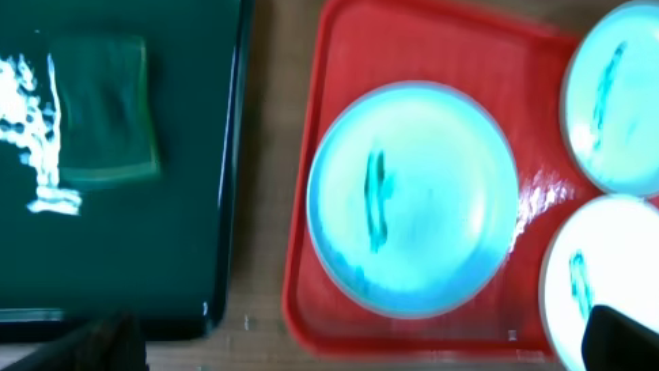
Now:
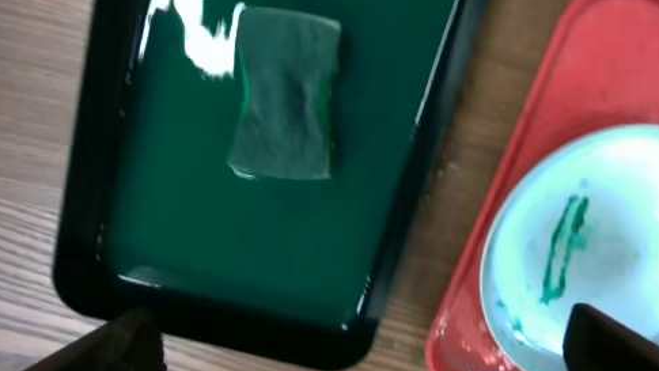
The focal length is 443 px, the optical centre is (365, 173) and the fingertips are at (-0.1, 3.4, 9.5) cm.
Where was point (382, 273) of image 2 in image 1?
[225, 248]
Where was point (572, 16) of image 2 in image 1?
[328, 20]
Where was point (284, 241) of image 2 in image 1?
[130, 242]
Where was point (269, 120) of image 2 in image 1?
[93, 127]
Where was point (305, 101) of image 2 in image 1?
[123, 107]
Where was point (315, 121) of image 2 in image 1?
[136, 122]
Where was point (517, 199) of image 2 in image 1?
[325, 162]
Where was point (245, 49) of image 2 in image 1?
[59, 71]
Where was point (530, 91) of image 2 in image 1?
[311, 78]
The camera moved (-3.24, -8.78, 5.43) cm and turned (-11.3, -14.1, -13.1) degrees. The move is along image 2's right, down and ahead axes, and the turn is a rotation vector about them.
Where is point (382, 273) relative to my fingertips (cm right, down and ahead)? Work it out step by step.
Same point in image 1: (225, 248)
Lens distortion: small
Corrected for the turn = (225, 248) rotated by (11.3, 14.1, 13.1) degrees = (336, 139)
Shift in y = 139 - 273 = -134 px
Pixels from centre = 139 - 173 = -34 px
Depth = (focal length * move down - pixels from centre * move ahead) / shift = (443 * (-8.78) - (-34) * 5.43) / (-134) = (-3889.54 - (-184.62)) / (-134) = -3704.92 / (-134) = 27.6 cm
Right of the camera = (x - centre x) * depth / focal length = (382 - 365) * 27.6 / 443 = 1.1 cm
Down from the camera = (y - centre y) * depth / focal length = (273 - 173) * 27.6 / 443 = 6.2 cm
From the fingertips = (right, down, depth) - fingertips = (1.1, 6.2, 27.6) - (-0.1, 3.4, 9.5) = (1.2, 2.8, 18.1) cm
Between the fingers? no
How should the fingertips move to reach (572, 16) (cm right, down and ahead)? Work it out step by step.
Same point in image 1: (328, 20)
Lens distortion: small
Corrected for the turn = (328, 20) rotated by (11.3, 14.1, 13.1) degrees = (490, -82)
Shift in y = -82 - 16 = -98 px
Pixels from centre = -82 - 173 = -255 px
Depth = (focal length * move down - pixels from centre * move ahead) / shift = (443 * (-8.78) - (-255) * 5.43) / (-98) = (-3889.54 - (-1384.65)) / (-98) = -2504.89 / (-98) = 25.6 cm
Right of the camera: about 12.1 cm
Down from the camera: about -9.2 cm
From the fingertips = (right, down, depth) - fingertips = (12.1, -9.2, 25.6) - (-0.1, 3.4, 9.5) = (12.2, -12.6, 16.1) cm
Between the fingers? no
